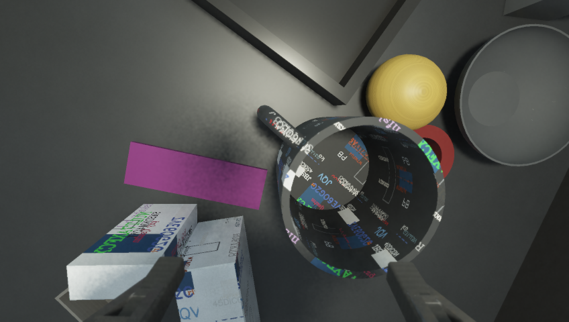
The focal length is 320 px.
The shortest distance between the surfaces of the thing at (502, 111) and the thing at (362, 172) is 60 mm.
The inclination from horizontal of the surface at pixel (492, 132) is 32 deg.
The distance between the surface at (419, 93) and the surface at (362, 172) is 86 mm.
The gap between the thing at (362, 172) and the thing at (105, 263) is 69 mm.
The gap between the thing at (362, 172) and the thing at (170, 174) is 6 mm.
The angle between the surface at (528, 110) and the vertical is 57 deg.
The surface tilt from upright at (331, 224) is 1 deg.
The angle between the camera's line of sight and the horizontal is 80 deg.
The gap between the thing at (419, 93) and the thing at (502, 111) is 11 mm.
